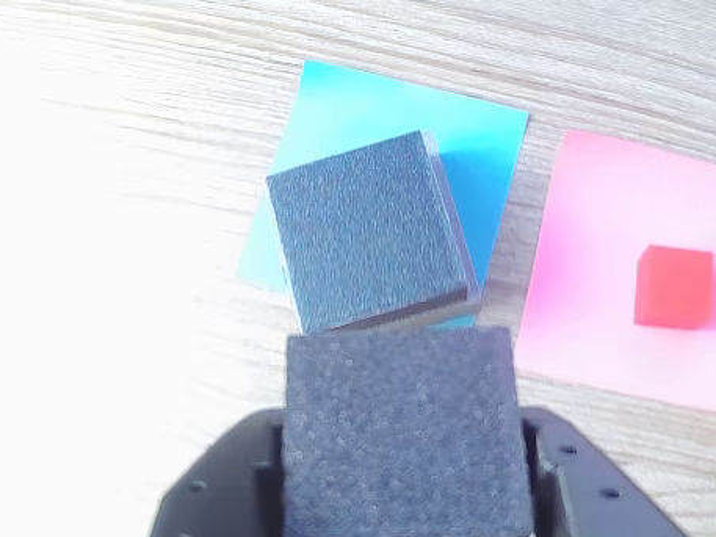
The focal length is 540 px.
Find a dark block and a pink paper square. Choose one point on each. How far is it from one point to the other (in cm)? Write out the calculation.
Dark block: at (397, 425), depth ≈ 11.0 cm
Pink paper square: at (616, 331), depth ≈ 30.1 cm
Difference in the image plane ≈ 10.7 cm
Depth difference = 30.1 − 11.0 = 19.1 cm
Straight-line distance = √(difference in the image plane² + depth difference²) = √(10.7² + 19.1²) = 21.9 cm
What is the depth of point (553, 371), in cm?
29.7
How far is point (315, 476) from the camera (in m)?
0.105
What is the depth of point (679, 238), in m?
0.313
